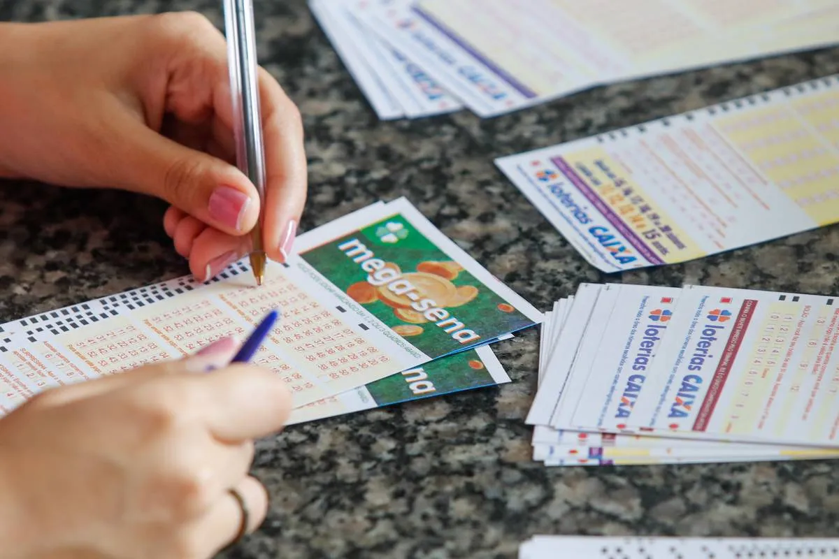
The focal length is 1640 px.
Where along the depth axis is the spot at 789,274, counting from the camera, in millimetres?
Along the camera's viewing axis, the spot at 789,274 is 681 mm out.
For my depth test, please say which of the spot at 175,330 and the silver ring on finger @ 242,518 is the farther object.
Between the spot at 175,330 and the silver ring on finger @ 242,518, the object deeper in the scene is the spot at 175,330.
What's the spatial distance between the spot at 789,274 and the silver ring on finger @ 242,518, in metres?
The real-world distance between the spot at 789,274 and the silver ring on finger @ 242,518 is approximately 0.264 m.
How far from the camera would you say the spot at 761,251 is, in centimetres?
The distance from the camera to the spot at 761,251 is 69.9 cm.
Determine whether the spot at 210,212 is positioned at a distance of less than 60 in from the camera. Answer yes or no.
Yes
